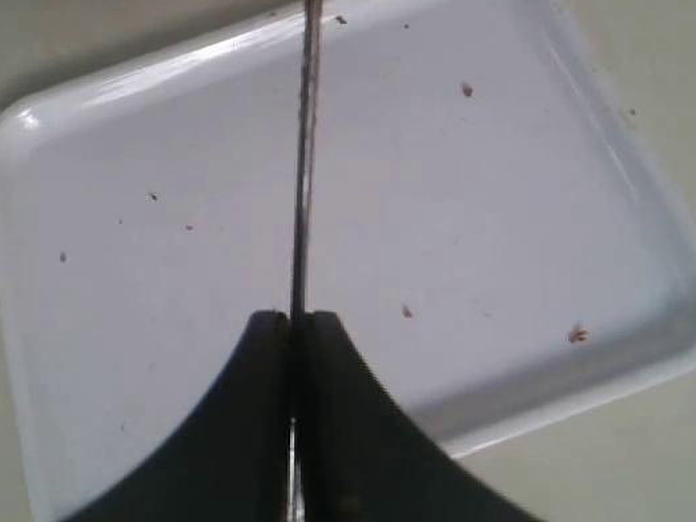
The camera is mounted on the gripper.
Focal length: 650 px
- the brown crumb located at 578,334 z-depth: 24.0 cm
